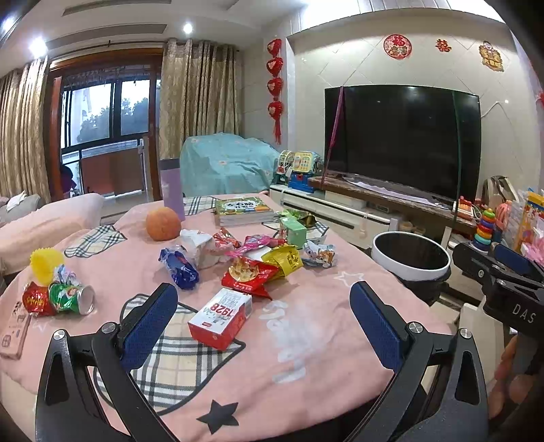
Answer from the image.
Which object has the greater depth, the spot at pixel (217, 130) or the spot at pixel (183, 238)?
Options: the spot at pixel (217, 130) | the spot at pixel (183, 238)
the spot at pixel (217, 130)
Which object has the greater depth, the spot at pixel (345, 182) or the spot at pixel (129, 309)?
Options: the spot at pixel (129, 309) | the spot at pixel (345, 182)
the spot at pixel (345, 182)
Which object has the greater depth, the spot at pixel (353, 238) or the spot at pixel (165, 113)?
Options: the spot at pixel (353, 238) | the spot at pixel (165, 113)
the spot at pixel (165, 113)
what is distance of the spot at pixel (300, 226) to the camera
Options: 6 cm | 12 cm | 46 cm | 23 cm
46 cm
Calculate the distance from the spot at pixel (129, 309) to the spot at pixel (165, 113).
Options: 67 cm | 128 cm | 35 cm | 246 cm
246 cm
